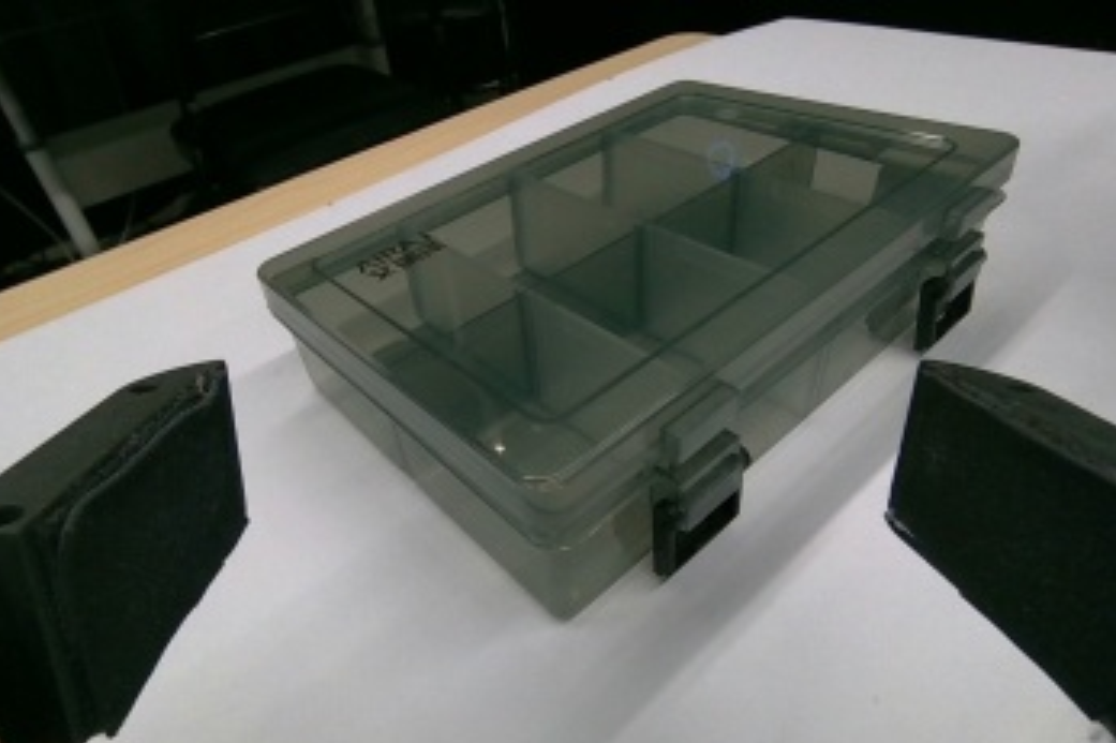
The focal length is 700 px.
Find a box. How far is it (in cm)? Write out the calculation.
Pixel: (641, 303)
Edge pixels: (385, 452), (1008, 177)
Size in pixels = √((1008 − 385)² + (452 − 177)²) = 681 px
True size ≈ 20.5 cm
Depth = focal length × true size / size in pixels = 700 × 20.5 / 681 = 21.1 cm
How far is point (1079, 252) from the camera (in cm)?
24.9
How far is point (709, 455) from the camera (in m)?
0.152
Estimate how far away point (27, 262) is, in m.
1.565
